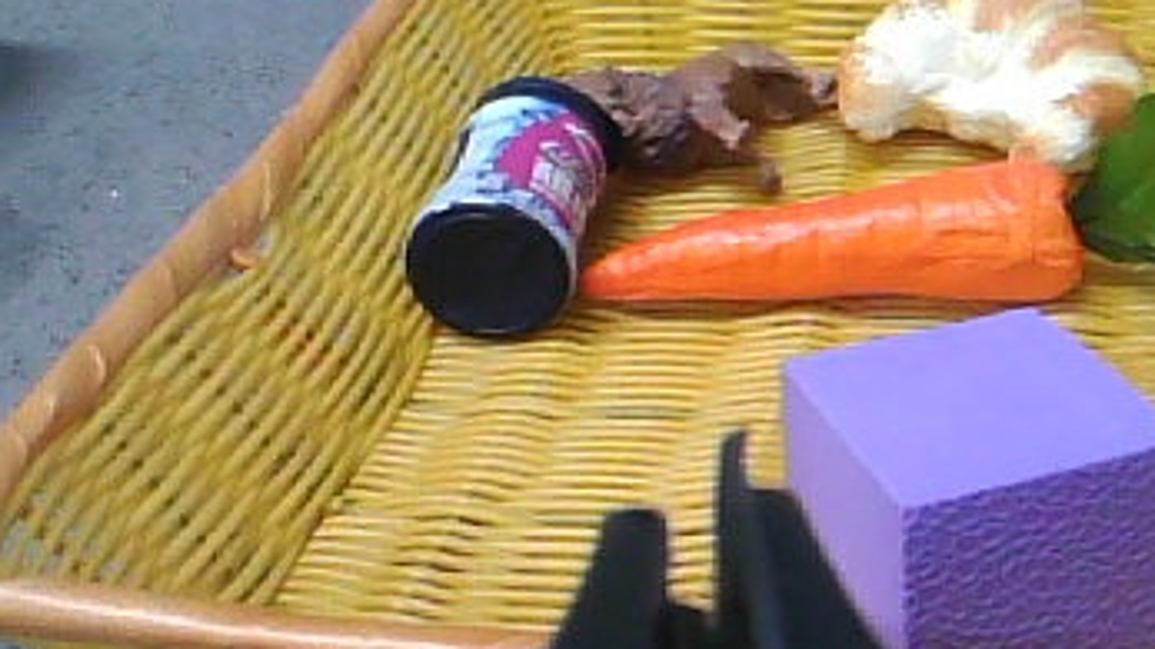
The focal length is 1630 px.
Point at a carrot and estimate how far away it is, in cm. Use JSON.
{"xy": [976, 231], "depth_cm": 45.6}
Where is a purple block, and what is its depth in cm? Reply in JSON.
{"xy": [986, 480], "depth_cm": 29.2}
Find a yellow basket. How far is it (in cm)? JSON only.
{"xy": [297, 514], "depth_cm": 38.9}
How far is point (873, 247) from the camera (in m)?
0.457
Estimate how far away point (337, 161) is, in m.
0.469
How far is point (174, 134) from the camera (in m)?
0.597
